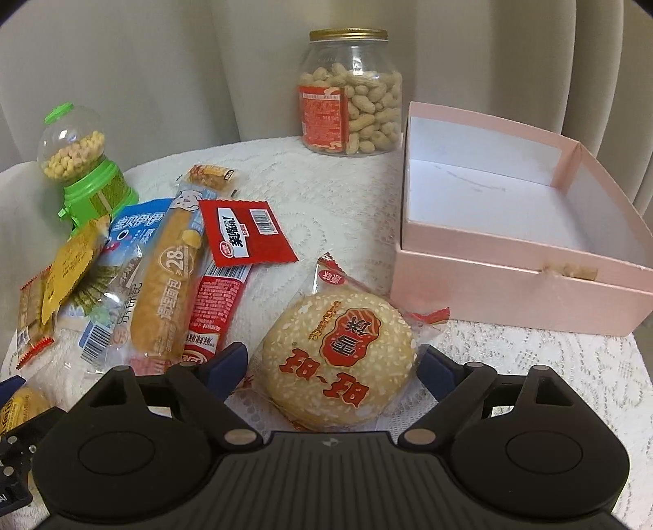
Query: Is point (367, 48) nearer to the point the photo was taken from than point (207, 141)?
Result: yes
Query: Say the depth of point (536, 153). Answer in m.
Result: 0.259
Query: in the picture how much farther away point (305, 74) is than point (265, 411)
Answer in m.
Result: 0.150
